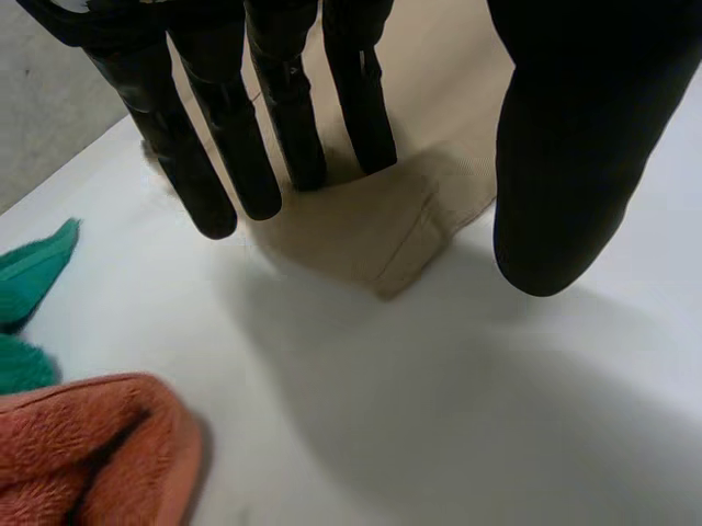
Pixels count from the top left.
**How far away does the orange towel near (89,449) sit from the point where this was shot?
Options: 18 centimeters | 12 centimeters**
12 centimeters

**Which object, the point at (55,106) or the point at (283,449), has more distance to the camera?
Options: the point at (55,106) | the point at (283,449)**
the point at (55,106)

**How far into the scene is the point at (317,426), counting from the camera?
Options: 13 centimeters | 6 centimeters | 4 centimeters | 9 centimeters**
13 centimeters

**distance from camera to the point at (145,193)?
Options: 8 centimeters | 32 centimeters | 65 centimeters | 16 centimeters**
32 centimeters

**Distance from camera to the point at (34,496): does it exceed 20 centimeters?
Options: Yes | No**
No

